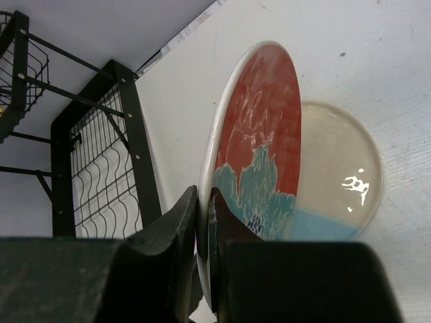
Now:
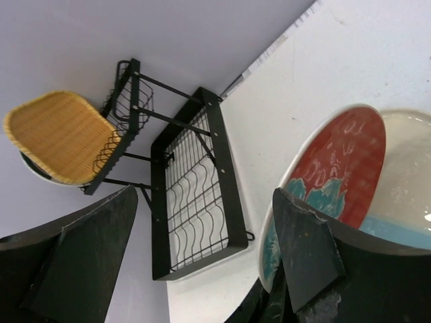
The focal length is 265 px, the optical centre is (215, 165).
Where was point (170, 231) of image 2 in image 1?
[77, 224]
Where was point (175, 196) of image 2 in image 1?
[82, 184]
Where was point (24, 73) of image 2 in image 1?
out of view
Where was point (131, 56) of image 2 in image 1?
[15, 8]
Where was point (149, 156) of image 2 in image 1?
[48, 137]
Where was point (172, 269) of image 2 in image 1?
hidden
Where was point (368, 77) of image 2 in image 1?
hidden
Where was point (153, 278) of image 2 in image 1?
hidden
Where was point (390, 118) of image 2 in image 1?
[307, 110]
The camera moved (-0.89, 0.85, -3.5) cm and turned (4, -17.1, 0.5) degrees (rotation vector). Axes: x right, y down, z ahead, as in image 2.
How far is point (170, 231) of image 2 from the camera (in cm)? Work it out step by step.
In image 1: (77, 224)
Lens distortion: small
Corrected for the turn = (77, 224) rotated by (-4, 17.1, -0.5) degrees = (165, 238)
Disparity in y = 238 - 231 = 7 px, too small to triangulate
Depth ≈ 70.2 cm
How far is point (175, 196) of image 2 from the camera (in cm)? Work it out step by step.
In image 1: (82, 184)
Lens distortion: small
Corrected for the turn = (82, 184) rotated by (-4, 17.1, -0.5) degrees = (170, 201)
Disparity in x = 170 - 175 = -5 px, too small to triangulate
Depth ≈ 72.4 cm
